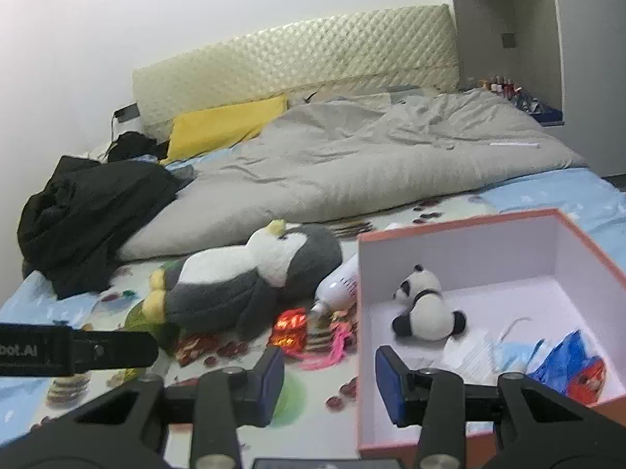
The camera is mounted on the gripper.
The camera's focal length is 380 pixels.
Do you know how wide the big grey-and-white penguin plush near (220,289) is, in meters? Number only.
0.146
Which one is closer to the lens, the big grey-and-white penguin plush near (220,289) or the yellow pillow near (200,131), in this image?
big grey-and-white penguin plush
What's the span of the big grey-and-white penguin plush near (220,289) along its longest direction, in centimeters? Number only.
30.4
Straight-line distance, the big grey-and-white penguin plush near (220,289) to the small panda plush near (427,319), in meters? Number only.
0.289
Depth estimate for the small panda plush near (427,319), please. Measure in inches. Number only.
18.5
